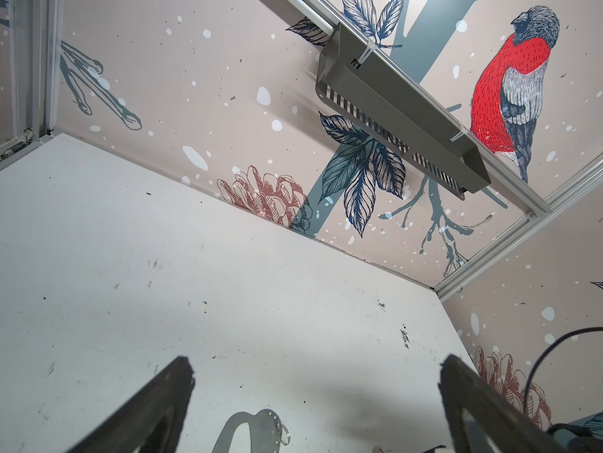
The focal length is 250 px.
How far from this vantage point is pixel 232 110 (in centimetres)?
54.1

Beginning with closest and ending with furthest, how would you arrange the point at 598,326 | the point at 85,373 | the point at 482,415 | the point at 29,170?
the point at 482,415 < the point at 85,373 < the point at 29,170 < the point at 598,326

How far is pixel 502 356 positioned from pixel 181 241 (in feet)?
3.010

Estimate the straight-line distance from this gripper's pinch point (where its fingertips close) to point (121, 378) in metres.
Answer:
0.325

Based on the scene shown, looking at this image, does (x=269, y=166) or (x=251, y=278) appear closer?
(x=251, y=278)

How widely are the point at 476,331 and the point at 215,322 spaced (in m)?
0.839

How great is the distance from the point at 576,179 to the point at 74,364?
3.729 ft

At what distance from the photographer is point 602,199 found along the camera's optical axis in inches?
25.16

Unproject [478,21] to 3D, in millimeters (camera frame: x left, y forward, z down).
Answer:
(-348, 474, -376)

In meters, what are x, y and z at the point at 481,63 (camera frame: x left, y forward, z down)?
(-0.387, 0.518, -0.327)

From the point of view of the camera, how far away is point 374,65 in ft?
1.491

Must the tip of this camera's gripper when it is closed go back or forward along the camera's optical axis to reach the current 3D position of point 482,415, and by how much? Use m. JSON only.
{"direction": "back", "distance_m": 0.025}

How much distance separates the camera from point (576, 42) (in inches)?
19.70

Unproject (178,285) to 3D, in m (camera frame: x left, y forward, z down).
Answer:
(0.197, 0.422, 0.088)

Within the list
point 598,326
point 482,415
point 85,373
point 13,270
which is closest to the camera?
point 482,415

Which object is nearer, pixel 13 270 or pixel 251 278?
pixel 13 270

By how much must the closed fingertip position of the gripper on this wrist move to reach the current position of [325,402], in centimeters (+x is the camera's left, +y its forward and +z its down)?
(-3.6, 32.6, 21.9)

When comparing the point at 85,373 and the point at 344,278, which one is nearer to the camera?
the point at 85,373

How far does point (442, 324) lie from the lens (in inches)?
31.14

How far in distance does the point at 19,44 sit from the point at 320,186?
0.580 metres

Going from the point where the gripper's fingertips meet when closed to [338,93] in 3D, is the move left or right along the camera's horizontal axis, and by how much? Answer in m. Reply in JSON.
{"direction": "right", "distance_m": 0.054}

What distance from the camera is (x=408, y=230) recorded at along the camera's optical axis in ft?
2.584

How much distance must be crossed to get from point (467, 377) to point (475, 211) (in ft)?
2.755

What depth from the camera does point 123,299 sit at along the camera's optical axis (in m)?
0.367

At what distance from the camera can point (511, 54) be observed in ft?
1.673

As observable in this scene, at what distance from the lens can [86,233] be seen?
1.312 feet

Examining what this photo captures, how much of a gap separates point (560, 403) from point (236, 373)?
0.784 m
